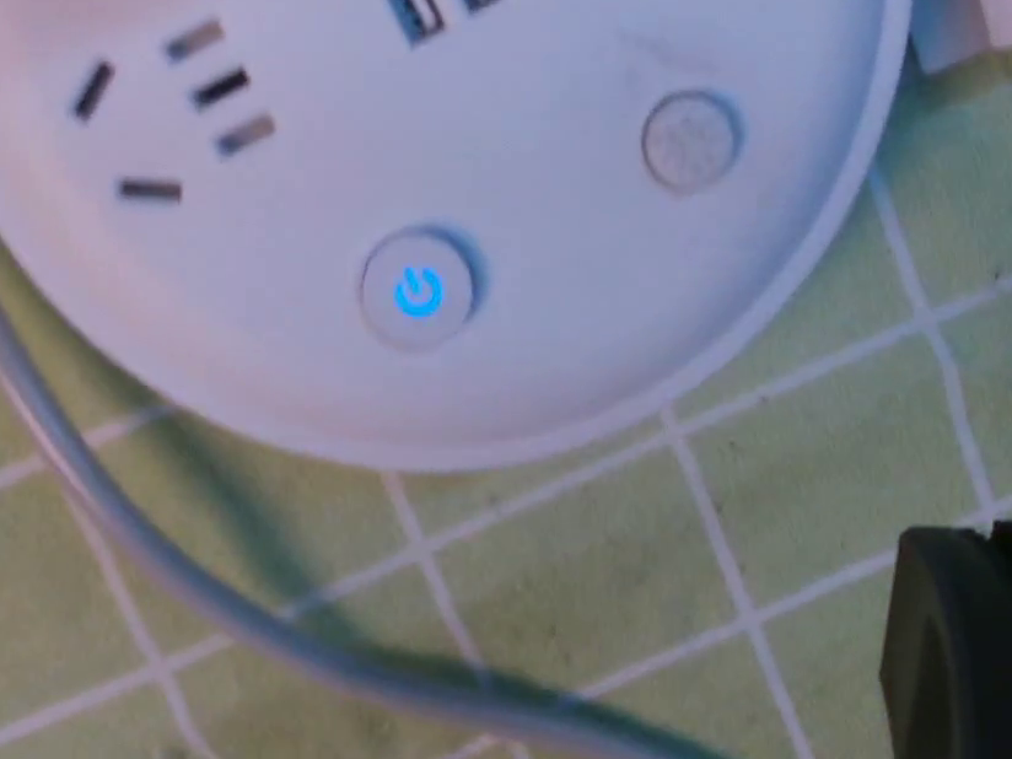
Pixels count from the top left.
Input: Quick check: width of the power button? Use inches.
Output: 0.6
